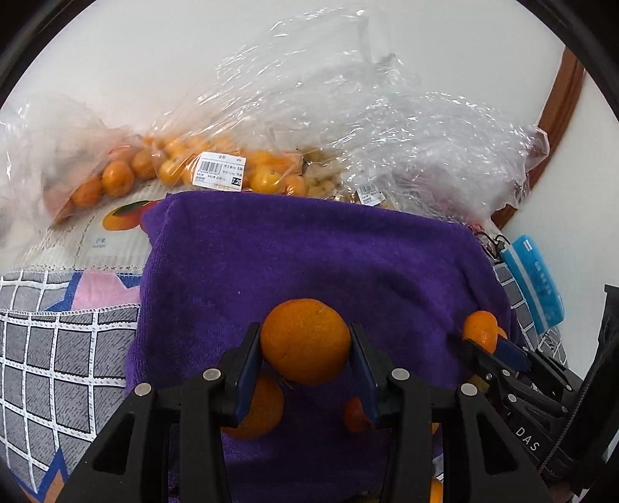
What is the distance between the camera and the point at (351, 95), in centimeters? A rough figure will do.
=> 21 centimetres
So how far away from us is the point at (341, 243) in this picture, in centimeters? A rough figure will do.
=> 22 centimetres
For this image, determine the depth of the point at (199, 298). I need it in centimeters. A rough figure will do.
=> 14 centimetres
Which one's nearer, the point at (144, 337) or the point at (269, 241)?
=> the point at (144, 337)
